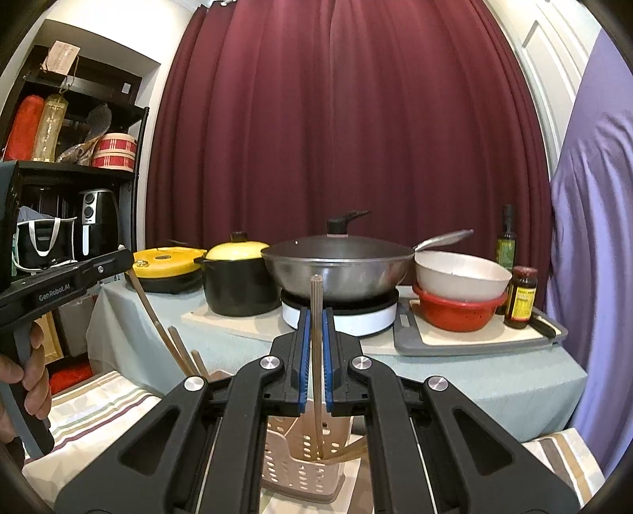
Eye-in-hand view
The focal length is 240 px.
[request] Is the surface at (416, 313) at less than 22 cm from the camera? Return a boolean.
[reply] False
[request] Let me know the depth of the surface at (235, 117). Report lengths in centimeters.
[reply] About 92.1 cm.
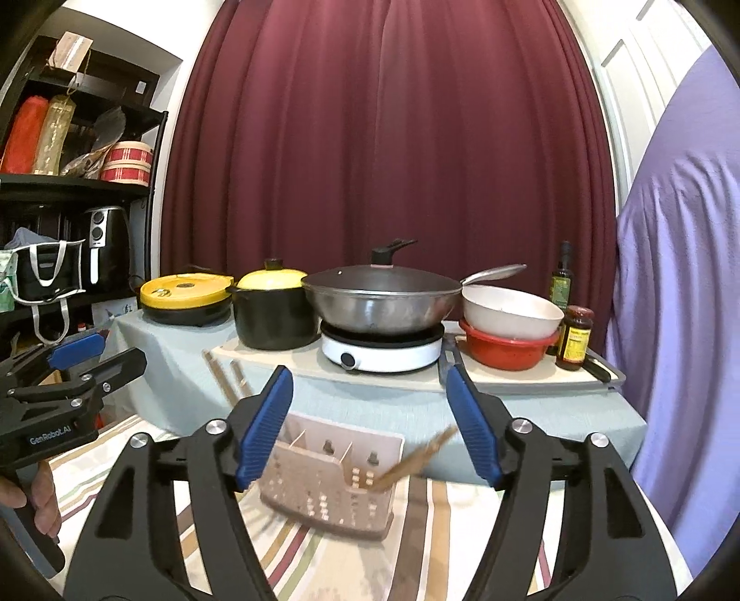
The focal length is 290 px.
[request] Is the surface at (295, 363) at less than 80 cm from the camera? Return a boolean.
[reply] True
[request] Let me know the depth of the surface at (459, 486). Report lengths in centimeters.
[reply] About 37.4 cm.
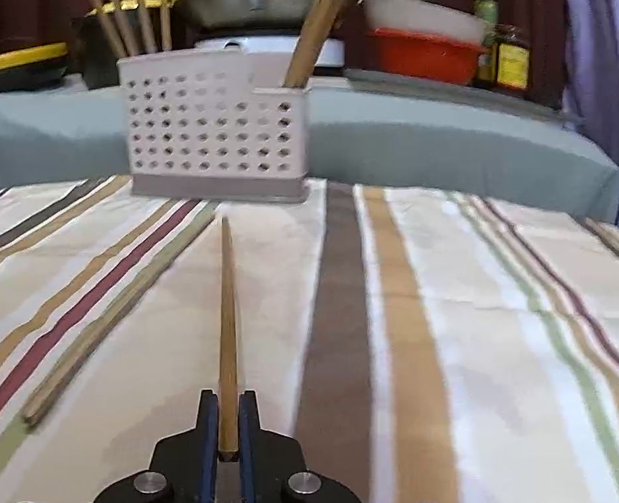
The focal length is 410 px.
[request] Is the surface at (68, 346) at less than 8.7 cm from the camera? Return a boolean.
[reply] False
[request] Let me know the depth of the surface at (33, 484). Report lengths in centimeters.
[reply] About 9.6 cm.
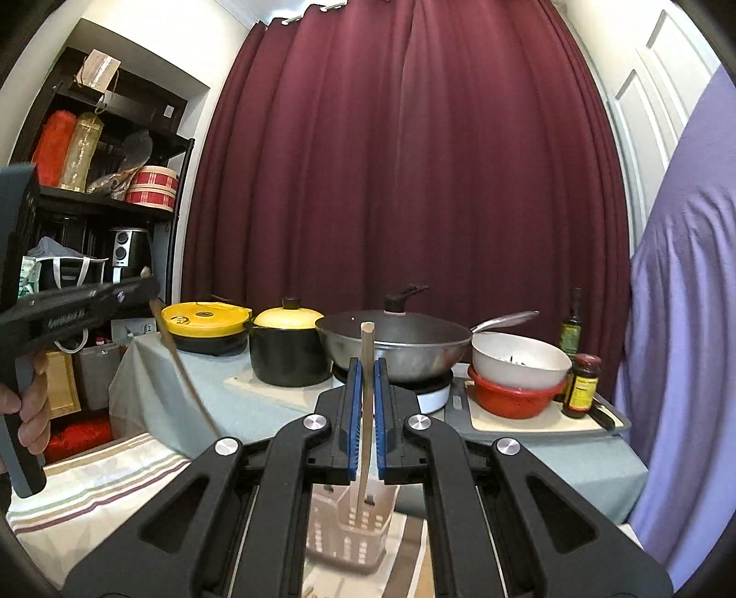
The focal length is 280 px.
[request] Is the surface at (219, 78) at less than 200 cm from the camera? Return a boolean.
[reply] True
[request] Let me know the depth of the surface at (299, 174). Report lengths in centimeters.
[reply] About 103.9 cm.
